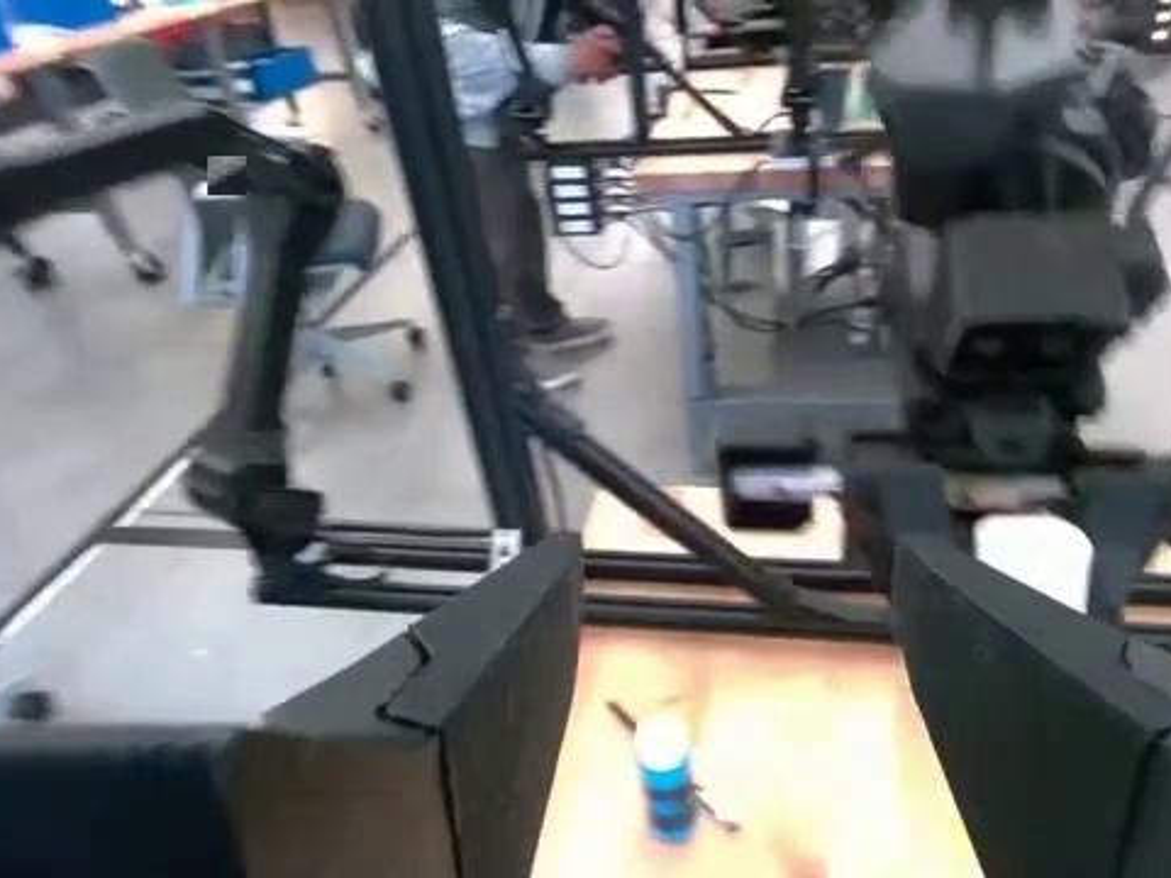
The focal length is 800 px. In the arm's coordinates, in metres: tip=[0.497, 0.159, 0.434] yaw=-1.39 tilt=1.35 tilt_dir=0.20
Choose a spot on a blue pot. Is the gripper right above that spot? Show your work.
Blue pot: pixel (664, 774)
Going straight down, the gripper lands: below the image
Offset right in the image ~ -0.054 m
Offset up in the image ~ 0.209 m
Image right, in the arm's axes = (cos(yaw), sin(yaw)) = (cos(-1.39), sin(-1.39)) = (0.180, -0.984)
Image up, in the arm's axes = (-sin(yaw), cos(yaw)) = (0.984, 0.180)
Move = offset right * image right + offset up * image up = -0.054 * (0.180, -0.984) + 0.209 * (0.984, 0.180) = (0.196, 0.091) m
Goal = tip + move = (0.497, 0.159) + (0.196, 0.091) = (0.693, 0.250) m
Length of the move = sqrt(0.196**2 + 0.091**2) = 0.216 m
Lined up (within 0.02 m)? 0.216 >= 0.02, so no
